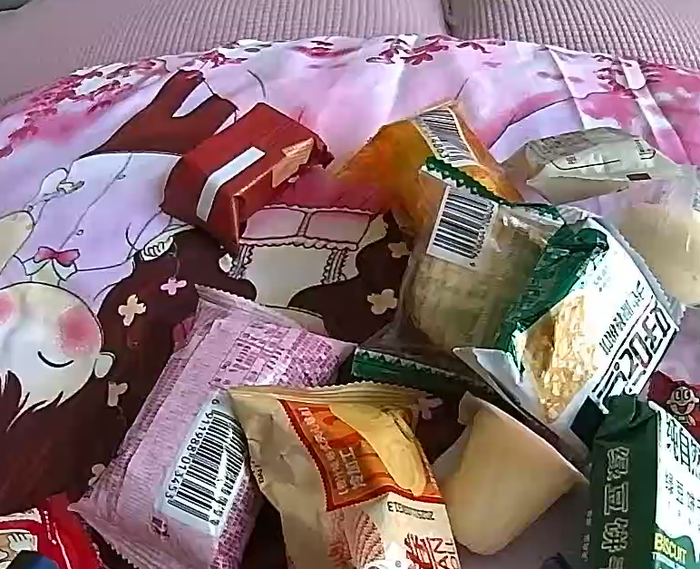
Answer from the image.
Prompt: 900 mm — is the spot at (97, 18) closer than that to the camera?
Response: yes

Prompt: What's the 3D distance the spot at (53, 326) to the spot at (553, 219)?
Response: approx. 21.6 cm

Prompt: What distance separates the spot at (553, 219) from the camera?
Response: approx. 18.5 cm

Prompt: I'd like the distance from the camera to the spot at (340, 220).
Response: approx. 26.0 cm

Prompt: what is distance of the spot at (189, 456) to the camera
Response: approx. 15.0 cm

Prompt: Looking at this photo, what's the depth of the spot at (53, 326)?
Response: approx. 23.1 cm

